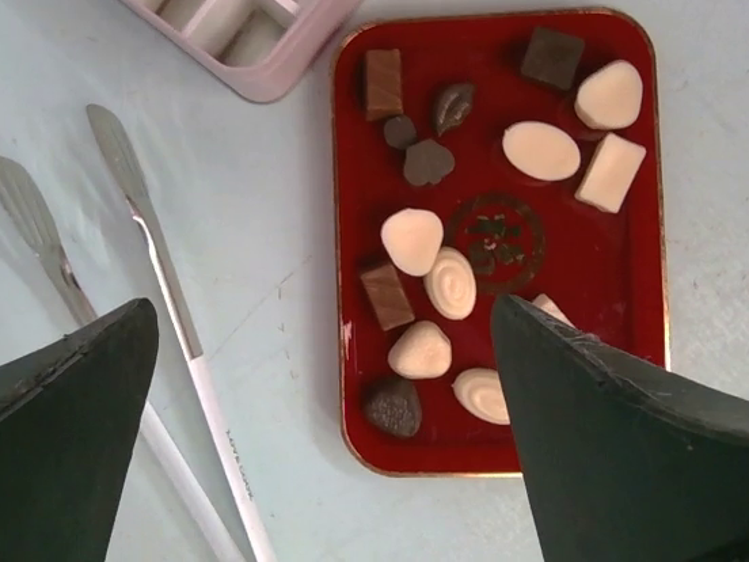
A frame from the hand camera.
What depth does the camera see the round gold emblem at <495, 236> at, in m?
0.318 metres
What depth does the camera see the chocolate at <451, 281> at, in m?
0.306 metres
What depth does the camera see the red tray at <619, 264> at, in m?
0.314 metres
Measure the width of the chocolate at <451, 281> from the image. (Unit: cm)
3.2 centimetres
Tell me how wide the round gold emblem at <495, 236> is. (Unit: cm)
4.4 centimetres
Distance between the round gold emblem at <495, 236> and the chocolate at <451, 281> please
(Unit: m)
0.038 metres
